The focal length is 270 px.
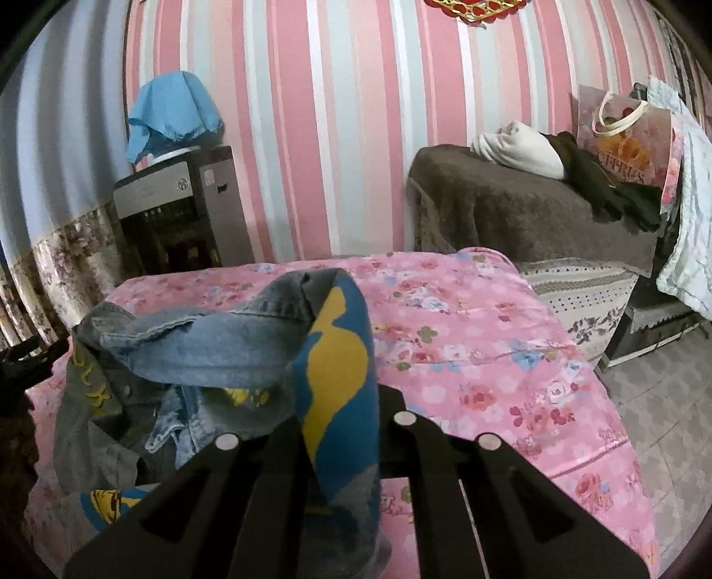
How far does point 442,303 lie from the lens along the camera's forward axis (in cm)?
40.1

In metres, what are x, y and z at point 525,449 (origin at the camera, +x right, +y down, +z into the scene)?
(0.155, 0.144, 0.185)

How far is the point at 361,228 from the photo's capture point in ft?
3.38

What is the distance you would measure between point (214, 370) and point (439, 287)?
1.231 feet

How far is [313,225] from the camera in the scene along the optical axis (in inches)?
40.49

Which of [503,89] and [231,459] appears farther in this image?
[503,89]

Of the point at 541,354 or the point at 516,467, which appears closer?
the point at 516,467

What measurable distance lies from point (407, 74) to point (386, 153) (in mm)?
317

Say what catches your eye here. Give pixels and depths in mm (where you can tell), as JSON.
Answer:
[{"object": "floral bag", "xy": [623, 146]}, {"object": "brown-covered seat", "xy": [525, 209], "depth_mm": 471}, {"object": "jacket", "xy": [337, 356]}]

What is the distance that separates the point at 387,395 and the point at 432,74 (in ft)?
3.37

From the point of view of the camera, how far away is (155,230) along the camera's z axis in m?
0.69

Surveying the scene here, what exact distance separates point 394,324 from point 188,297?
1.362 feet

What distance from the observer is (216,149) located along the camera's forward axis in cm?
75.1

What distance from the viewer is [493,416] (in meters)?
0.22

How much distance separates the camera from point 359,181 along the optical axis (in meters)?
0.93

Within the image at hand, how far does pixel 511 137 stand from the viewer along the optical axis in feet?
1.79

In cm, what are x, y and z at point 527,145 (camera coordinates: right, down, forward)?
(44.3, -38.1, 53.3)

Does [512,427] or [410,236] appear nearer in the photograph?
[512,427]
